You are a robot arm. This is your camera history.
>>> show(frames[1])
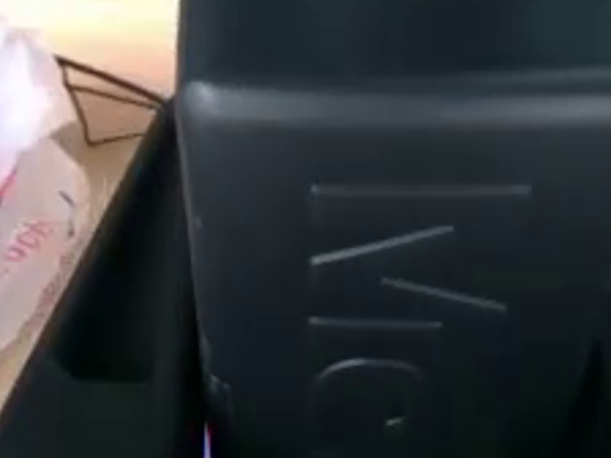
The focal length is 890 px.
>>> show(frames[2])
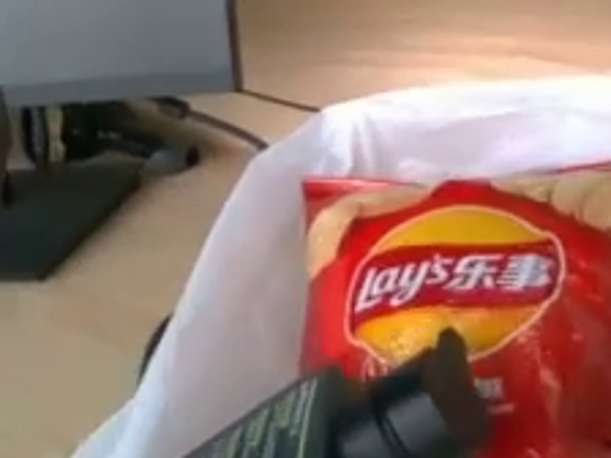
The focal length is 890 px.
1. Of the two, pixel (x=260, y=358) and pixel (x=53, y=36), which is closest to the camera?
pixel (x=260, y=358)
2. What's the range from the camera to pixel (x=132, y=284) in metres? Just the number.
0.581
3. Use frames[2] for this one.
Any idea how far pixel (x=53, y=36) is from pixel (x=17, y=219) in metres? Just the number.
0.149
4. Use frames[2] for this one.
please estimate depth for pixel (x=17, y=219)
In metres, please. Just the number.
0.680
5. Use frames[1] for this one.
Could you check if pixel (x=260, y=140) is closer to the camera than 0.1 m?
yes
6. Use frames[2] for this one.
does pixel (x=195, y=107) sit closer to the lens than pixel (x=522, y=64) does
no
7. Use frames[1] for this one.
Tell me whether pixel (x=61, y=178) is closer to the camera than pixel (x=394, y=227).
no
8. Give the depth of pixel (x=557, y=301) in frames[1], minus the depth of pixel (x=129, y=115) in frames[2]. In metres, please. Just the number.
-0.708
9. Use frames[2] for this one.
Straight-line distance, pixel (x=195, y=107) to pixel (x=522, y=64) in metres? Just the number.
0.286
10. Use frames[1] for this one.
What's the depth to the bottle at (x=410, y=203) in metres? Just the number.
0.066
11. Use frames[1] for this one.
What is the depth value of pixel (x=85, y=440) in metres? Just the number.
0.074
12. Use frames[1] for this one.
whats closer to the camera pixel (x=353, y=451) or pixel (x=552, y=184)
pixel (x=552, y=184)
